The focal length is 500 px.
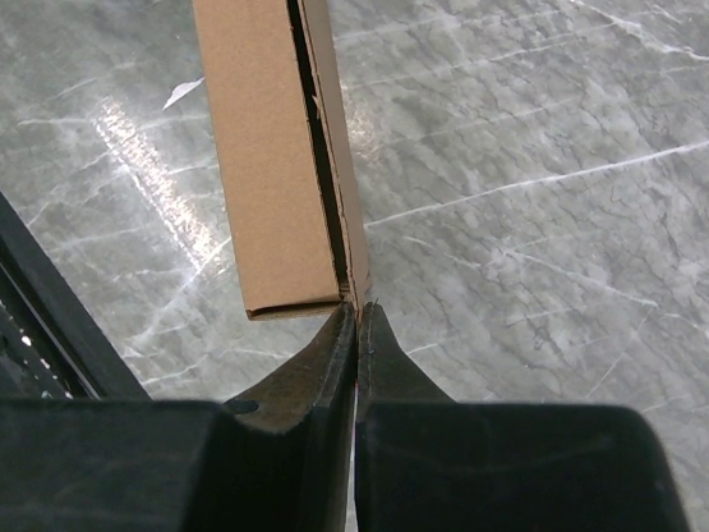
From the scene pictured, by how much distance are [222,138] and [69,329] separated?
0.197 meters

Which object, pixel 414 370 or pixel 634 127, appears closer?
pixel 414 370

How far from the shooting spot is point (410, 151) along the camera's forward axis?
0.282 metres

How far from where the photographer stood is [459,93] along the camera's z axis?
28.0 cm

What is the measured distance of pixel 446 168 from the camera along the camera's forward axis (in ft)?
0.924

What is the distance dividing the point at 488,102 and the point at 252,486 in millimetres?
275

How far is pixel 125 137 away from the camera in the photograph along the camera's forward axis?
28.5cm

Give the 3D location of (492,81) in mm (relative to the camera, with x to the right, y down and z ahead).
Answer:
(79, -105, 280)

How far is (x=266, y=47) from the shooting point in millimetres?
149

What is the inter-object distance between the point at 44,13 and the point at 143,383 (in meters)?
0.215

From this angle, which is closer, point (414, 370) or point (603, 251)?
point (414, 370)

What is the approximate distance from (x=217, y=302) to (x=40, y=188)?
11.8 cm

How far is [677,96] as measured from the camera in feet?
0.914

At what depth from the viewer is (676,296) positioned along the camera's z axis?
281 mm

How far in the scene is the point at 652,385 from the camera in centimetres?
28.3

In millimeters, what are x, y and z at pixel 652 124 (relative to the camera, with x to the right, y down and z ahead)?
(172, -82, 279)

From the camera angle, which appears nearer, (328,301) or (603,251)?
(328,301)

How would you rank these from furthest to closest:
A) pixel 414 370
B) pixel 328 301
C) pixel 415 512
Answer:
1. pixel 328 301
2. pixel 414 370
3. pixel 415 512

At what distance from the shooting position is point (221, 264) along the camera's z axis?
28.5cm

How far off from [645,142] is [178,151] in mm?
267

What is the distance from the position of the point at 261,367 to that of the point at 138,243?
0.098 meters

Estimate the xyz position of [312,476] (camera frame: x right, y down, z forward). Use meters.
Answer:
(-0.005, 0.023, 0.055)

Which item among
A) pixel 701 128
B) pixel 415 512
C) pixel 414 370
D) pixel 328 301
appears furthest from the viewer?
pixel 701 128
